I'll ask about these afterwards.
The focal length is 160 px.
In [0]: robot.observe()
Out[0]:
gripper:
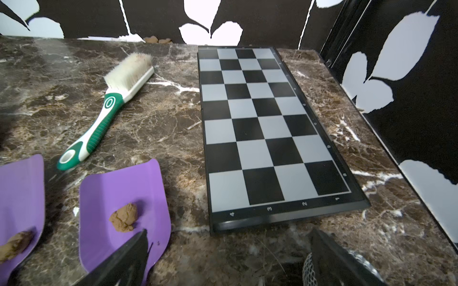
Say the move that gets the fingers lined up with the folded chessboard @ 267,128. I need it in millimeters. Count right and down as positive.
(46, -22)
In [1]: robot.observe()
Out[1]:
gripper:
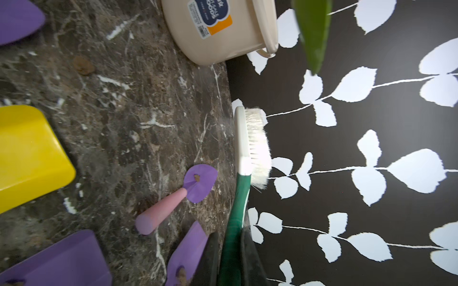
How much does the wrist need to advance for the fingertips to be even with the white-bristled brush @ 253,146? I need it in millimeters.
56
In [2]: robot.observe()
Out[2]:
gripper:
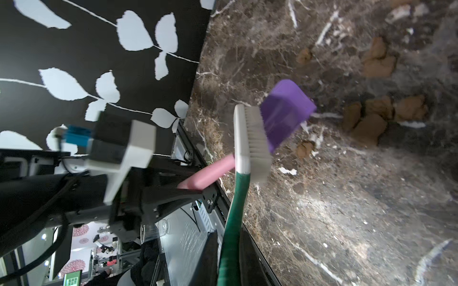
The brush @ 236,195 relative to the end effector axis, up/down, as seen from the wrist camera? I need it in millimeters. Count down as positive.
-13
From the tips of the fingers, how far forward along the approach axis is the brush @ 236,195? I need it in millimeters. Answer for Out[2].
20
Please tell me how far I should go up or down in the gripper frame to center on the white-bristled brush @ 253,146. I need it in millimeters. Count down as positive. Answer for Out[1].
-30
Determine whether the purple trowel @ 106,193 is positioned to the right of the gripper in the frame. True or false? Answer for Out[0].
False.
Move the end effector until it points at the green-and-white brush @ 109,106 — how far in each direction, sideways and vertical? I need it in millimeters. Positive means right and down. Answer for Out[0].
(-156, -39)
